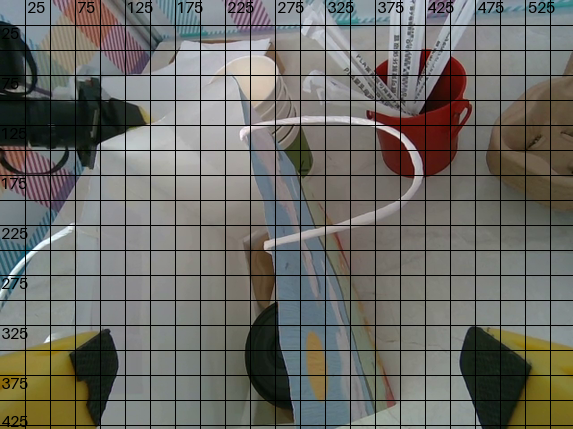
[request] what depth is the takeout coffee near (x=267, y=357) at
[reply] That's 286 millimeters.
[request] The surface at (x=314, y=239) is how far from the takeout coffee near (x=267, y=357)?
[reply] The distance is about 109 millimeters.
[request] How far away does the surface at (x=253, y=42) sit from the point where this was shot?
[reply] Roughly 576 millimeters from the viewpoint.
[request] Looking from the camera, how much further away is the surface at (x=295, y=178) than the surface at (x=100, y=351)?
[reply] It's 210 millimeters farther away.
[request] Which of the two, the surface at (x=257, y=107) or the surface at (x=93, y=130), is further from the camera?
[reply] The surface at (x=93, y=130) is more distant.
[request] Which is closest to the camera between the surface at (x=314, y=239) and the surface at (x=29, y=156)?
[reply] Pretty sure it's the surface at (x=314, y=239).
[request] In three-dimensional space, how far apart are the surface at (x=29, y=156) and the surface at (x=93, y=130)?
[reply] Straight line: 380 millimeters.
